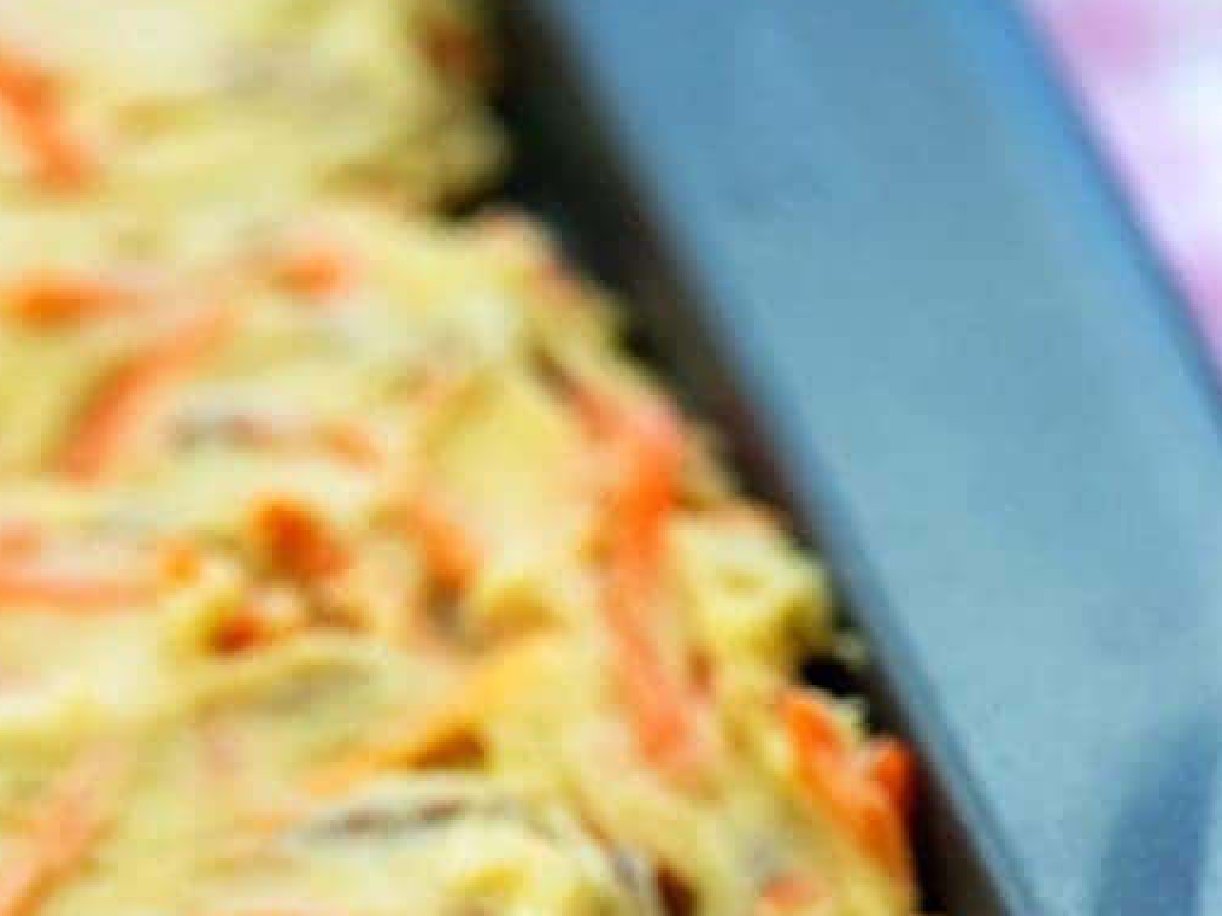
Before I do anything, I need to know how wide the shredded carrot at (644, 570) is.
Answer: 0.4 centimeters
